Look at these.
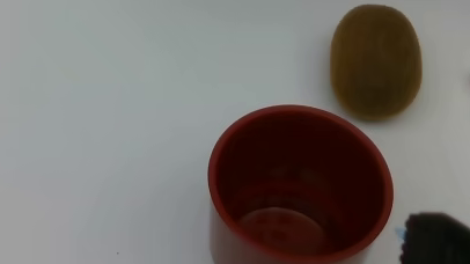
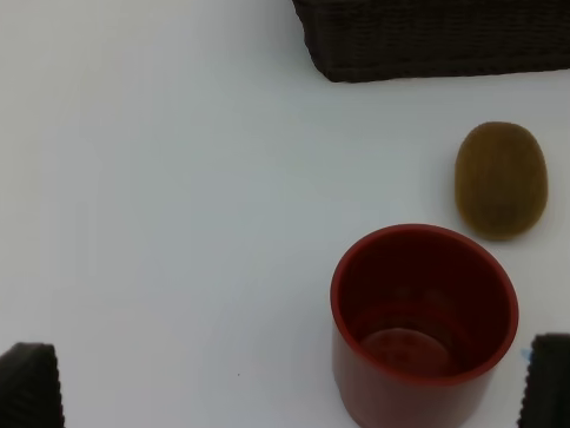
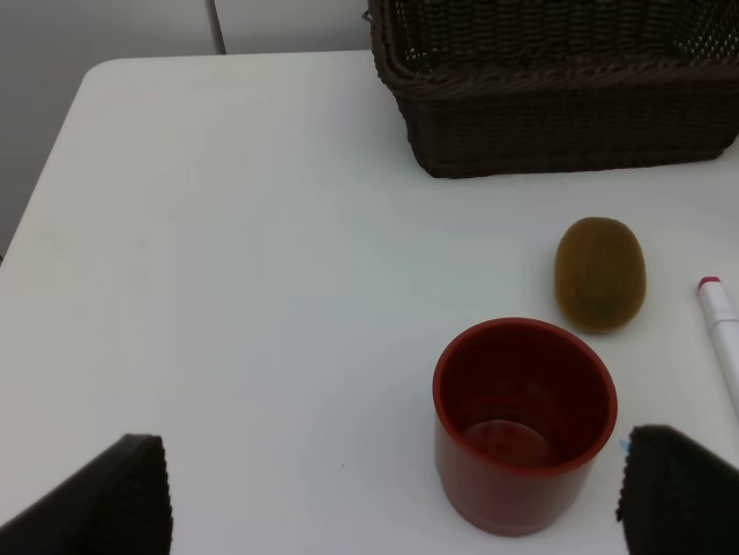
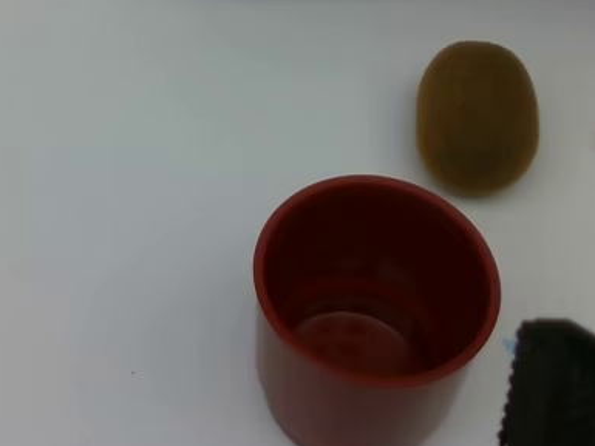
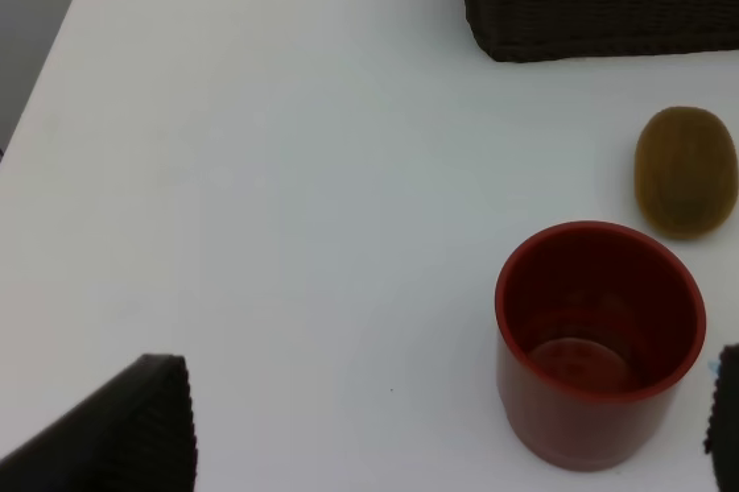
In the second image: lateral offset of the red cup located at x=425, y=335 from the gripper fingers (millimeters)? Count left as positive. -83
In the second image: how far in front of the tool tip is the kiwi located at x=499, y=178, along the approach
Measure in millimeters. 304
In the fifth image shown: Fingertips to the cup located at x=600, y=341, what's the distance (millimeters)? 291
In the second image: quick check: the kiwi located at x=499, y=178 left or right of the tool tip right
